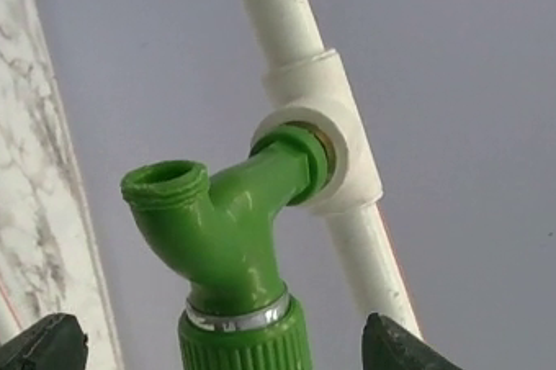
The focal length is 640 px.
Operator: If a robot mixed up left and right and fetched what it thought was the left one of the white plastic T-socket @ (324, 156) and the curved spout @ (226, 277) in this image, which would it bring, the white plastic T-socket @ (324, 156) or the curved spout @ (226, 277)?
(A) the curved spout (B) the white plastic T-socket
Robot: (B)
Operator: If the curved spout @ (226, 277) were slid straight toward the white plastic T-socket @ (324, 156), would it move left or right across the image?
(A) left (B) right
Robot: (B)
